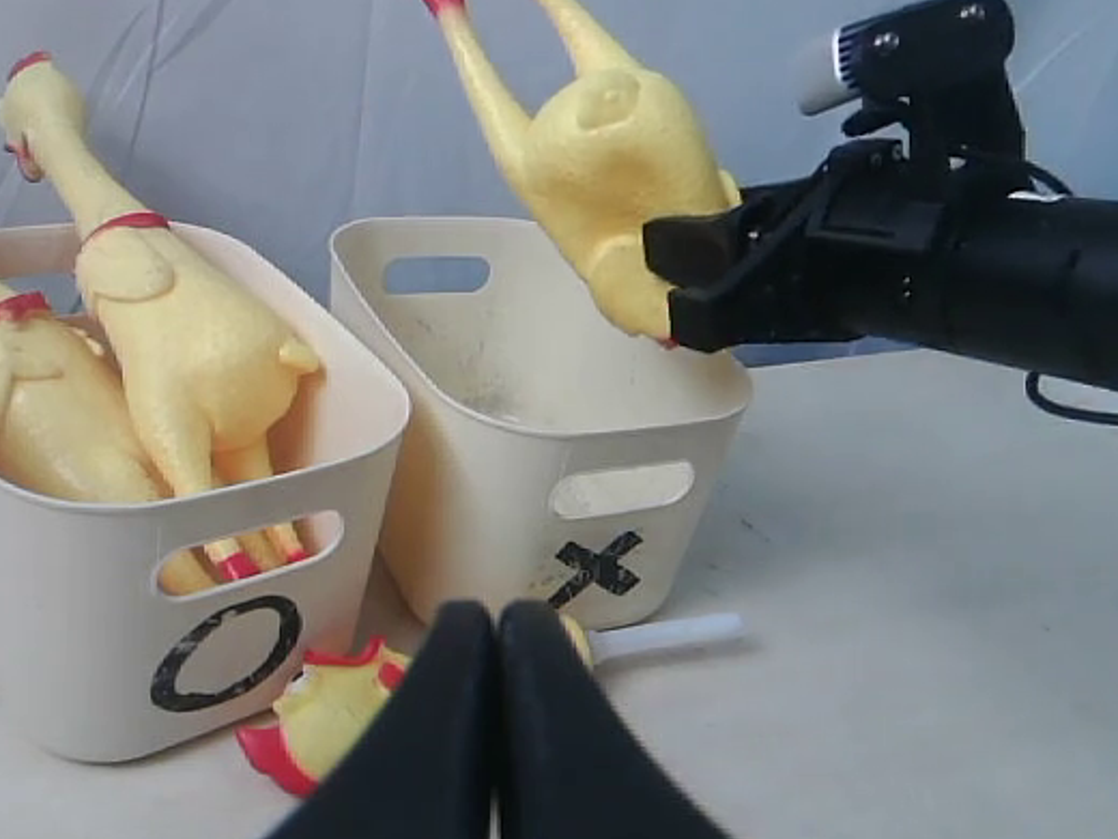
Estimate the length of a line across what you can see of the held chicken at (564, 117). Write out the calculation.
Real size ~ 7.2 cm
Endpoints: (499, 165), (640, 62)
Apparent size = sqrt((640 - 499)**2 + (165 - 62)**2) = 175 px
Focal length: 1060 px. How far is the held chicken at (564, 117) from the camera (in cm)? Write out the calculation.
Depth = focal length * real size / apparent size = 1060 * 7.2 / 175 = 43.6 cm
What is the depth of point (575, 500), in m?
0.50
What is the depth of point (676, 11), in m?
0.82
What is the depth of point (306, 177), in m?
0.76
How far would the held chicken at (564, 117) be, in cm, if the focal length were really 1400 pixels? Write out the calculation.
Depth = focal length * real size / apparent size = 1400 * 7.2 / 175 = 57.6 cm
